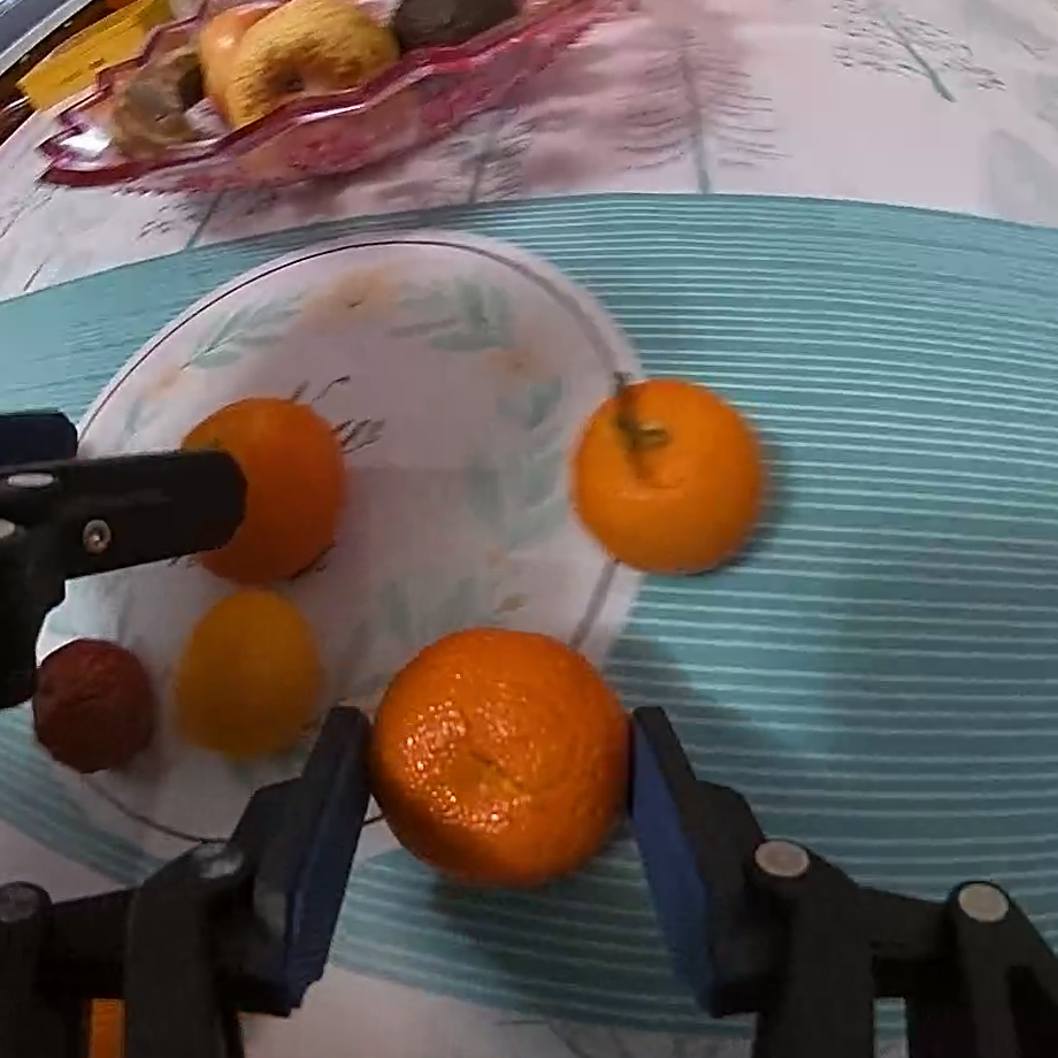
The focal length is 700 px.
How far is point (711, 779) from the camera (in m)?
0.127
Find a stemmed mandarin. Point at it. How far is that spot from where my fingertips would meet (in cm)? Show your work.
Where the fingertips would meet: pixel (501, 734), depth ≈ 12.9 cm
Stemmed mandarin: pixel (664, 475), depth ≈ 12.2 cm
Forward = object depth - fingertip depth = 12.2 - 12.9 = -0.7 cm
Right of the fingertips ≈ 2.9 cm
Down from the fingertips ≈ -4.8 cm
Total distance = sqrt(forward^2 + right^2 + down^2) = sqrt((-0.7)^2 + 2.9^2 + (-4.8)^2) = 5.7 cm
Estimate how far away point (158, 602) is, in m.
0.178
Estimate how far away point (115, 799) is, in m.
0.153
